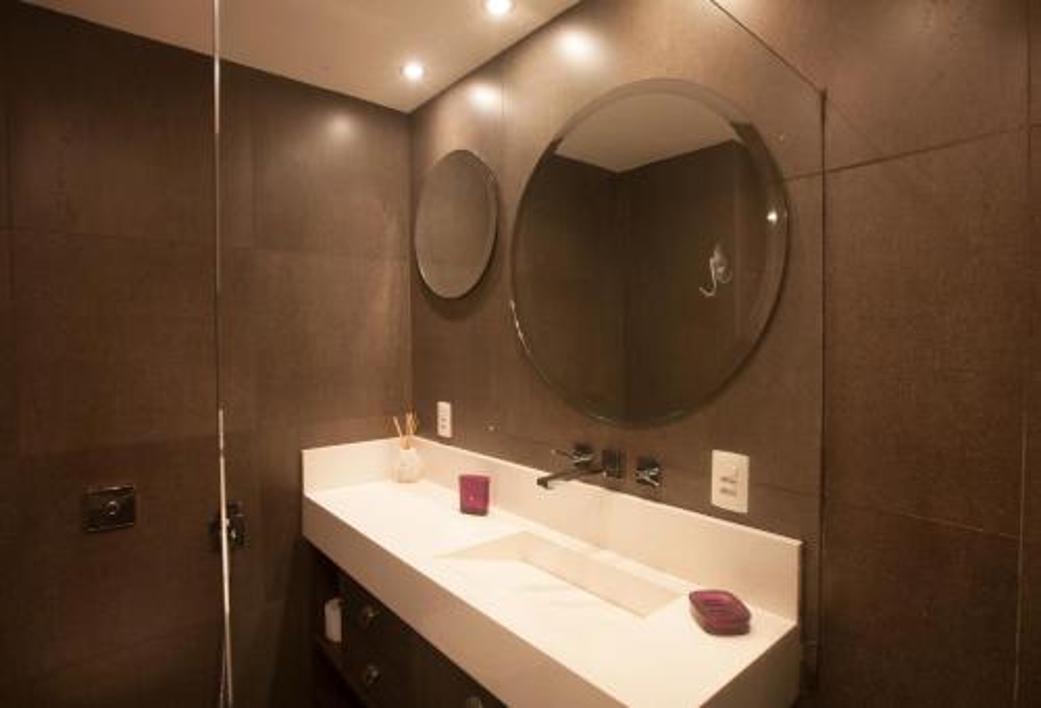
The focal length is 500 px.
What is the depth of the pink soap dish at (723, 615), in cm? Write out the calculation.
Edge pixels: (691, 612), (750, 612)
Real size: about 10.9 cm
Apparent size = 750 - 691 = 59 px
Distance = focal length * real size / apparent size = 500 * 10.9 / 59 = 92.4 cm
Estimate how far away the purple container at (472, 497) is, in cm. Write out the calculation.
Edge pixels: (474, 473), (474, 515)
Real size: about 12.9 cm
Apparent size = 515 - 473 = 42 px
Distance = focal length * real size / apparent size = 500 * 12.9 / 42 = 153.6 cm
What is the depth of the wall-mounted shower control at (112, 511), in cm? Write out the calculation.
Edge pixels: (81, 508), (136, 508)
Real size: about 15.2 cm
Apparent size = 136 - 81 = 55 px
Distance = focal length * real size / apparent size = 500 * 15.2 / 55 = 138.2 cm
